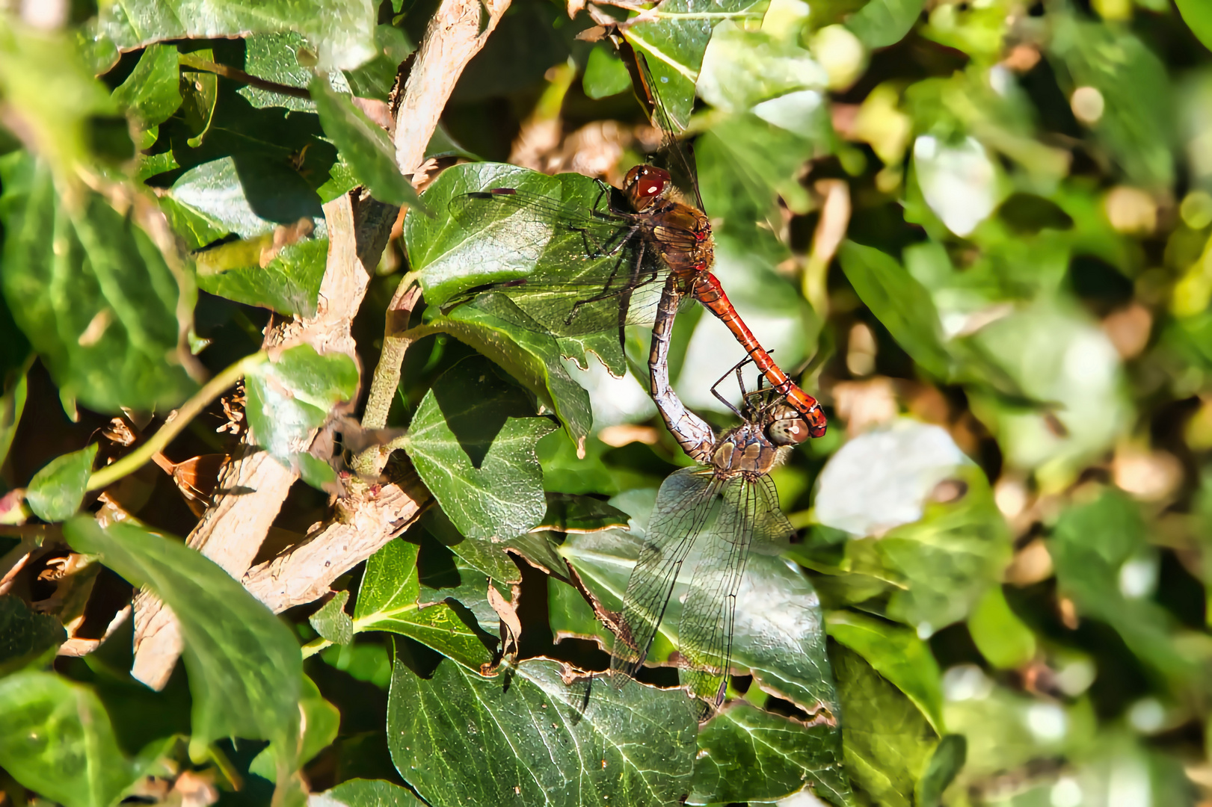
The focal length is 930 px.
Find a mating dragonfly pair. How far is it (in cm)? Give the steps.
Position in the image: (622, 294)
Edges: (617, 38), (719, 702)
Size in the image = √((719 - 617)² + (702 - 38)²) = 672 px
Physical size ≈ 10.2 cm
Distance = focal length · physical size / size in the image = 930 · 10.2 / 672 = 14.1 cm
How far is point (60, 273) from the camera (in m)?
0.07
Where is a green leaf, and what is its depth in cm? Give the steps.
Position in the image: (538, 740)
Edges: (388, 727), (694, 752)
Size in the image = √((694 - 388)² + (752 - 727)²) = 307 px
Physical size ≈ 4.1 cm
Distance = focal length · physical size / size in the image = 930 · 4.1 / 307 = 12.4 cm
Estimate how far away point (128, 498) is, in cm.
11.3
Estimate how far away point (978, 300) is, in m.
0.18
